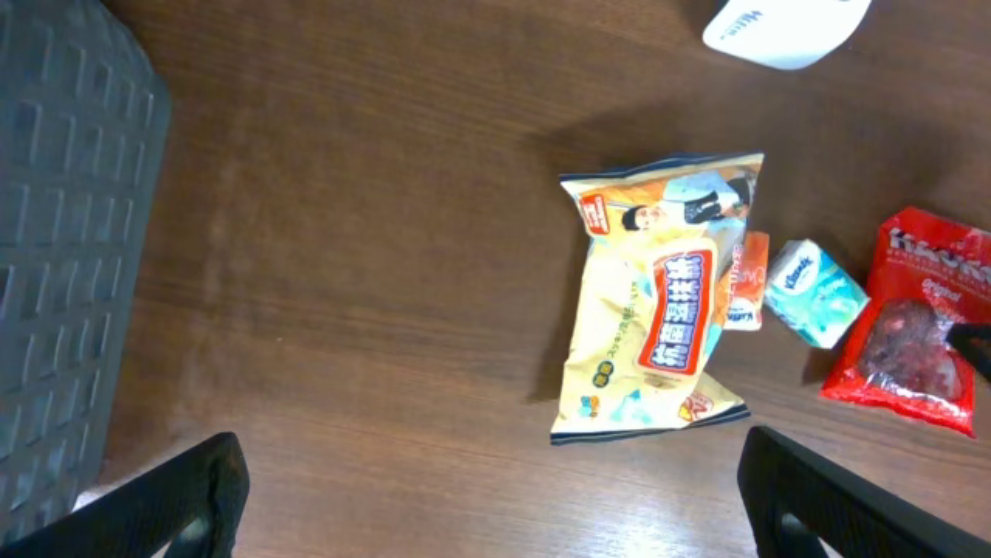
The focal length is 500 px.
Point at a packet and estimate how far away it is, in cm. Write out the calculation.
Location: (900, 372)
Opposite edges: (898, 411), (949, 220)
Size in the image = sqrt((949 - 898)**2 + (411 - 220)**2) = 198 px
Real size ~ 15.8 cm
Distance from the camera = focal length * real size / size in the image = 500 * 15.8 / 198 = 39.9 cm
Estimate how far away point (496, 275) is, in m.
0.386
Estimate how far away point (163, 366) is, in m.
0.366
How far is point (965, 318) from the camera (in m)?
0.384
